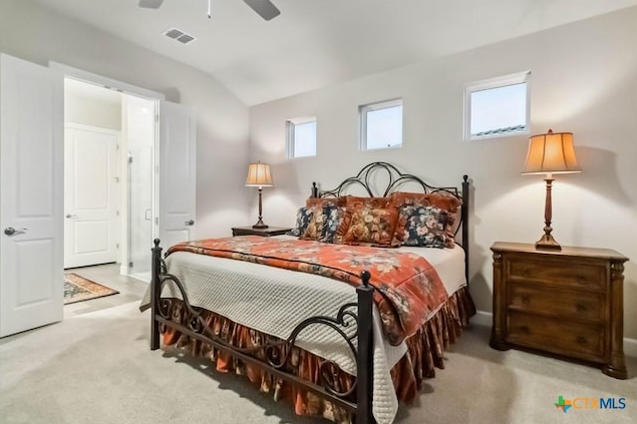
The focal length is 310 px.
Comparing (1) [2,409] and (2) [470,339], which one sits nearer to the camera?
(1) [2,409]

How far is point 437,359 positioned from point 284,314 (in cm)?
119

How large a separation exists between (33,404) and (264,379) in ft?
4.21

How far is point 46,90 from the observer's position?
281cm

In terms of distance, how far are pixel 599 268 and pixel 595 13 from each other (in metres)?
2.03

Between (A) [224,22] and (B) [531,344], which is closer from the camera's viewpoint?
(B) [531,344]

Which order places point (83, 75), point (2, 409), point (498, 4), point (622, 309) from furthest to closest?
point (83, 75)
point (498, 4)
point (622, 309)
point (2, 409)

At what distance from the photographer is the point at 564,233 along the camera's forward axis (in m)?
2.59

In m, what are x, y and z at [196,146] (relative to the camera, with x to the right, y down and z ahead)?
(-1.66, -0.89, 4.17)

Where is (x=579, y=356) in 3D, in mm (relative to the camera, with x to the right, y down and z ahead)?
(1831, 1014, 2154)

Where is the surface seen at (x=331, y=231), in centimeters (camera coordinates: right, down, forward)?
(13, 19, 303)

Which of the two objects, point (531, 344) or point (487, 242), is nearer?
point (531, 344)

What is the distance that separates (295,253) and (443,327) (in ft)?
4.12

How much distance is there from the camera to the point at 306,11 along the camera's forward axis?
2.92 m

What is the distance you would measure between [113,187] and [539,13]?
6.54m

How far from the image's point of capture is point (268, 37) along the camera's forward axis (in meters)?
3.40

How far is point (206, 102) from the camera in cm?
434

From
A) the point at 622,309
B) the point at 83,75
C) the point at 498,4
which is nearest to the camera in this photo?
the point at 622,309

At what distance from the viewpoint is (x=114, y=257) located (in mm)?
5710

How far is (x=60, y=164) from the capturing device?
2.94 metres

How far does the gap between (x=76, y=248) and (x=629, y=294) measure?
23.2ft

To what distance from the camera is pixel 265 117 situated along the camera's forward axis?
186 inches

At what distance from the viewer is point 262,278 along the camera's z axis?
5.68ft
